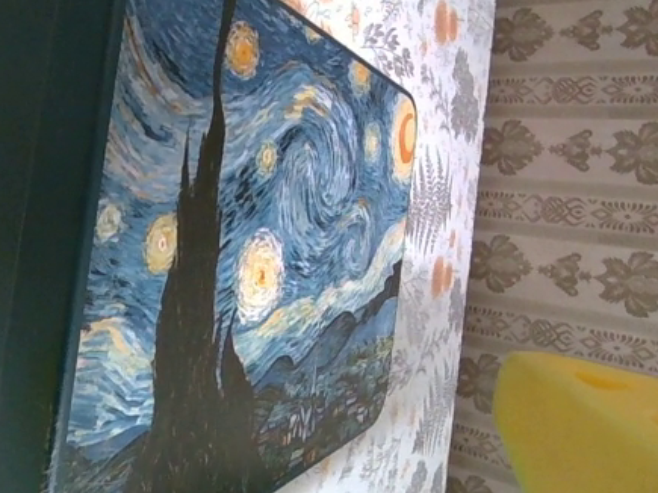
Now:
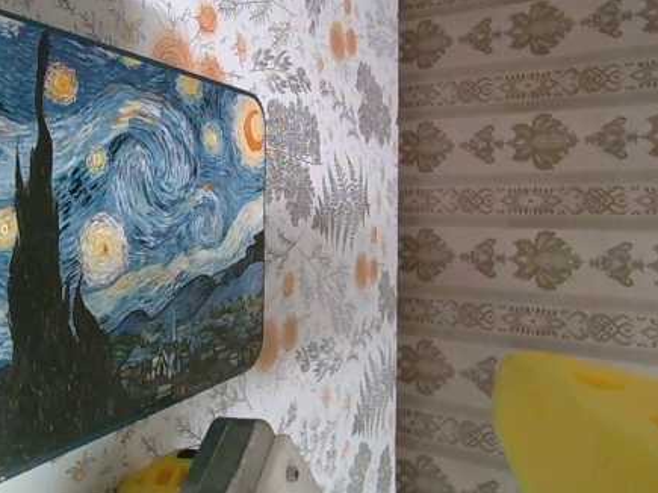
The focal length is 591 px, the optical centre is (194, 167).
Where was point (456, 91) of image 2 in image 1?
[551, 89]
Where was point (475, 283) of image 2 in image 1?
[553, 300]
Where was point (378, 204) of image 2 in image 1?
[459, 206]
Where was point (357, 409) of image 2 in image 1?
[419, 425]
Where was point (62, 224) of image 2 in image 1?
[223, 241]
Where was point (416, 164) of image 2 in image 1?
[497, 164]
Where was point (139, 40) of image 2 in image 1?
hidden
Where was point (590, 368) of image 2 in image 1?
on the gripper
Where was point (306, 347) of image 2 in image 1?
hidden
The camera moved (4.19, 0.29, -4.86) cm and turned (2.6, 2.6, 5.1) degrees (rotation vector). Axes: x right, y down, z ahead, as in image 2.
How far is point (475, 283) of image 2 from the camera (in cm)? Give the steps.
Match in image 1: (553, 300)
Lens distortion: small
Without the rotation = (553, 300) rotated by (-2.6, -2.6, -5.1) degrees = (532, 294)
Disparity in x = 532 - 475 = 57 px
Pixels from centre = 532 - 194 = 338 px
Depth = (focal length * move right - pixels from centre * move ahead) / disparity = (591 * 4.19 - 338 * (-4.86)) / 57 = (2476.29 - (-1642.68)) / 57 = 4118.97 / 57 = 72.3 cm
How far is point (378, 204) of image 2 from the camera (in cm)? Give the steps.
Match in image 1: (459, 206)
Lens distortion: small
Without the rotation = (459, 206) rotated by (-2.6, -2.6, -5.1) degrees = (432, 210)
Disparity in x = 432 - 378 = 54 px
Pixels from centre = 432 - 194 = 238 px
Depth = (focal length * move right - pixels from centre * move ahead) / disparity = (591 * 4.19 - 238 * (-4.86)) / 54 = (2476.29 - (-1156.68)) / 54 = 3632.97 / 54 = 67.3 cm
